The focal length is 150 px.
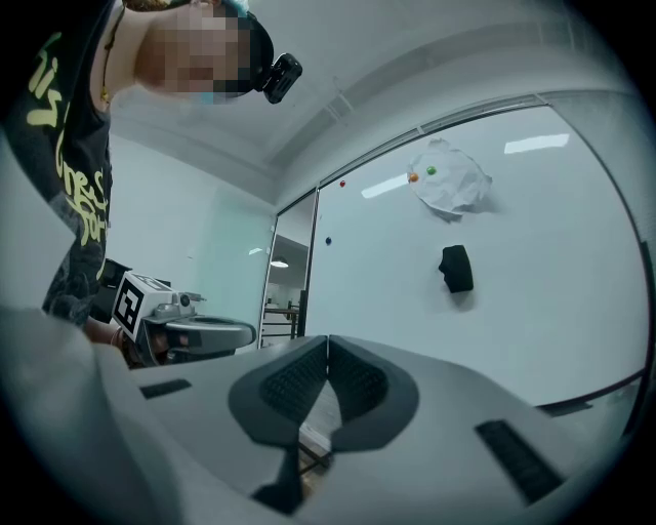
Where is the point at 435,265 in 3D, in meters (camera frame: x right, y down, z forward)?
(0.283, 0.013, 0.352)

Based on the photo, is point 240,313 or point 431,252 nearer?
point 431,252

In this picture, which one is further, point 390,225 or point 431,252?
point 390,225

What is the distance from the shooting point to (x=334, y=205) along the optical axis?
75.9 cm

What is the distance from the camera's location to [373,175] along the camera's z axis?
63.1 centimetres

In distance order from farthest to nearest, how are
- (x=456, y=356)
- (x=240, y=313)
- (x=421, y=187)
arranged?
(x=240, y=313) → (x=421, y=187) → (x=456, y=356)

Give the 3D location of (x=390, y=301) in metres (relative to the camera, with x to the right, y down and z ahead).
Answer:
(0.180, 0.117, 0.406)

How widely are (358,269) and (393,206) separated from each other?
25.5 centimetres

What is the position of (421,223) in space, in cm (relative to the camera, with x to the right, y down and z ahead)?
(28.8, -11.0, 41.4)

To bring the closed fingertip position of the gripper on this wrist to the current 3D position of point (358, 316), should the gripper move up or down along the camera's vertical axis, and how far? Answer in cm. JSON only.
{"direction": "down", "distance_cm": 12.1}

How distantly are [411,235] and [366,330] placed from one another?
31.1 cm

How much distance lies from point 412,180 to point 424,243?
0.252 metres

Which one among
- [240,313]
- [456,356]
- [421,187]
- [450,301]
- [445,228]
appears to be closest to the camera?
[456,356]

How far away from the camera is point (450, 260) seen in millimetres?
303

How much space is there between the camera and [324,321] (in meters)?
0.544

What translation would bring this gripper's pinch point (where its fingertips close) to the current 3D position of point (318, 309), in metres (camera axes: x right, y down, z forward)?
(-0.019, 0.137, 0.479)

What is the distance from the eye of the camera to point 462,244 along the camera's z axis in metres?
0.314

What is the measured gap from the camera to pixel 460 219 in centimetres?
32.9

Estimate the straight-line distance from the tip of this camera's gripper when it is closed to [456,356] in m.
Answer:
0.357

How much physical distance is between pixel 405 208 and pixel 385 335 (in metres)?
0.399

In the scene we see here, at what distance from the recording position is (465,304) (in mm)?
271

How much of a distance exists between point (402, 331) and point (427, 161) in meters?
0.572

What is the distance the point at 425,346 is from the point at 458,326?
0.087 m

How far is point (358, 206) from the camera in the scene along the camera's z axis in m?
0.634

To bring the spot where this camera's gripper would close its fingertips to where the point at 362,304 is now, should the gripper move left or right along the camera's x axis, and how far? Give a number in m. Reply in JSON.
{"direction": "right", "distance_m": 0.122}

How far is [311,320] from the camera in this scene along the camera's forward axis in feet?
1.930

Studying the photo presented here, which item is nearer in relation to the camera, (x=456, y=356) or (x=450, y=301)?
(x=456, y=356)
